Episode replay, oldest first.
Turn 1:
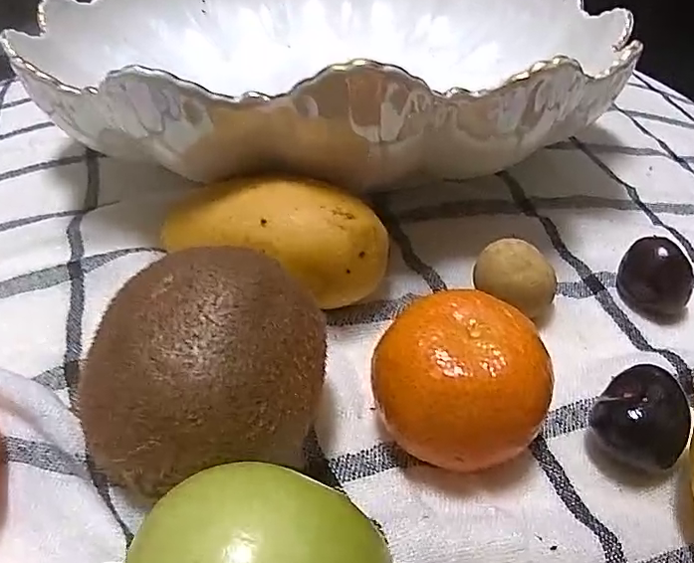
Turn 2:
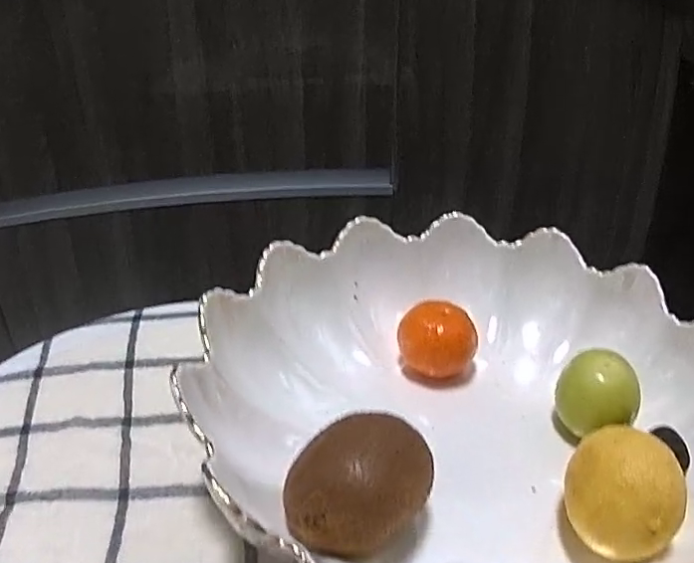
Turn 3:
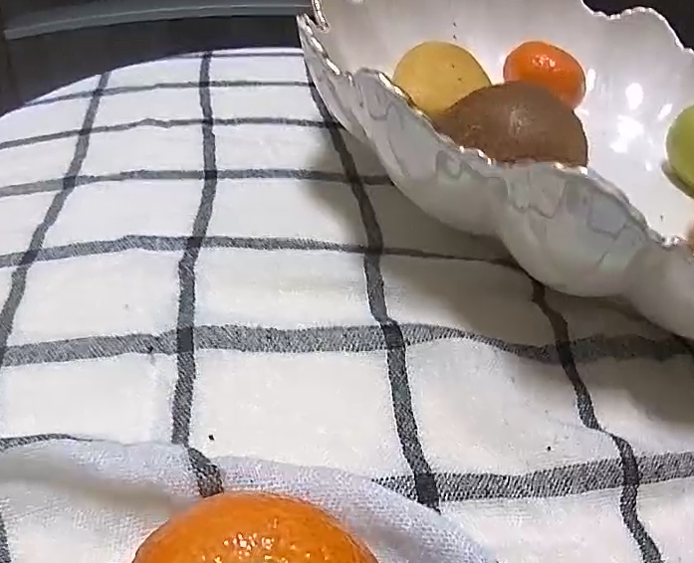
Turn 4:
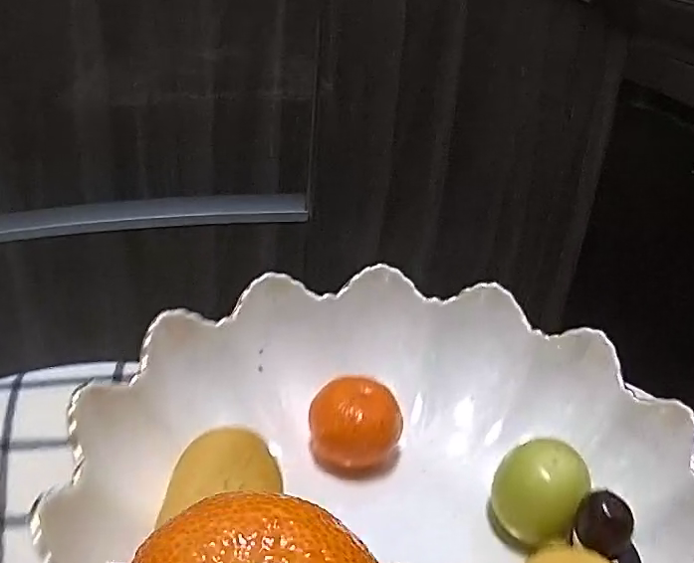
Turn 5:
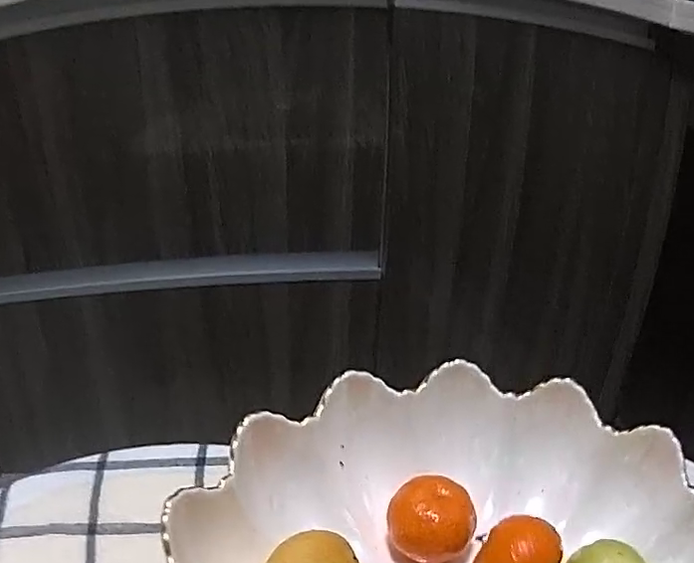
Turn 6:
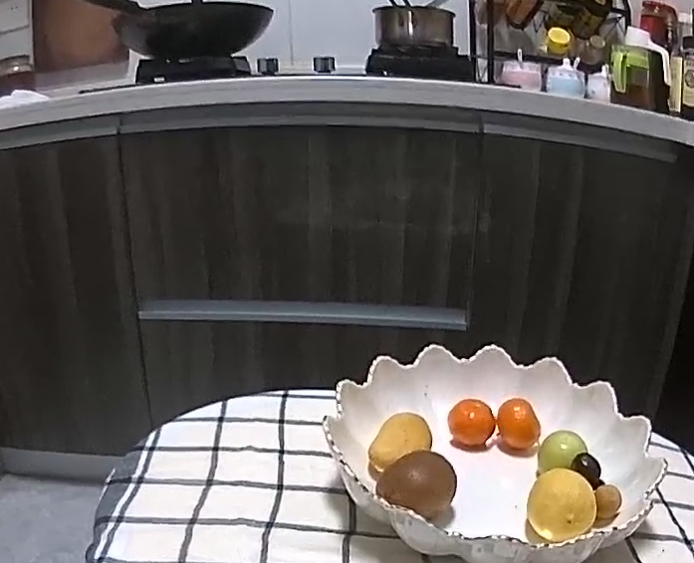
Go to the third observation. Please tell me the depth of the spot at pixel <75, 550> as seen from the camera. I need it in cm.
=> approx. 12.1 cm
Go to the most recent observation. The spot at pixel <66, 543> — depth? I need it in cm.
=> approx. 102.8 cm
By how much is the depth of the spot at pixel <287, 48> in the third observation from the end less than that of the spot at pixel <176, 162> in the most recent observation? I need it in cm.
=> 31.4 cm
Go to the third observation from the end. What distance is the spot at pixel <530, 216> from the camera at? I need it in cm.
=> approx. 87.5 cm
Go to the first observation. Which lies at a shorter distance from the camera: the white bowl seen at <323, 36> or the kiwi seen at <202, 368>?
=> the kiwi
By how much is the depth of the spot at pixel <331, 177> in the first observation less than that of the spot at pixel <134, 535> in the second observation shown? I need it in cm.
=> 5.6 cm
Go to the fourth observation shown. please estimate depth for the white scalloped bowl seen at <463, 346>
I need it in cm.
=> approx. 33.7 cm
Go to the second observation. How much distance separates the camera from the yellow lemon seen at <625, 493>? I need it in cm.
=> approx. 21.7 cm
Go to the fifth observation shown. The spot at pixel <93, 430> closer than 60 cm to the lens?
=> no
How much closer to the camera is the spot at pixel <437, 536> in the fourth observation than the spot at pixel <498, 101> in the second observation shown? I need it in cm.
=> 53.9 cm
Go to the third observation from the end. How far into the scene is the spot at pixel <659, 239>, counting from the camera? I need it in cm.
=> approx. 70.9 cm
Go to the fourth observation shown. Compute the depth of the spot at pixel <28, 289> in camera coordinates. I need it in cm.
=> approx. 73.3 cm
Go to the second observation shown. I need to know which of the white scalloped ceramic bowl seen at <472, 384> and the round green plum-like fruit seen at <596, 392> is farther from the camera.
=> the white scalloped ceramic bowl
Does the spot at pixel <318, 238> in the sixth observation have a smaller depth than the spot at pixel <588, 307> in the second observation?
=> no
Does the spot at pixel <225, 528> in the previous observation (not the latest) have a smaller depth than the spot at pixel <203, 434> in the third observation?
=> no
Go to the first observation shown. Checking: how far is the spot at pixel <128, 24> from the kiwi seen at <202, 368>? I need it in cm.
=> approx. 28.3 cm
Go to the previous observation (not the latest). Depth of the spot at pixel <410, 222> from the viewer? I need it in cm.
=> approx. 77.8 cm
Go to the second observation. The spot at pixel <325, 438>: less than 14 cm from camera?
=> no
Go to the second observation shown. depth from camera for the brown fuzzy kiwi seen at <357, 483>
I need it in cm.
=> approx. 21.8 cm
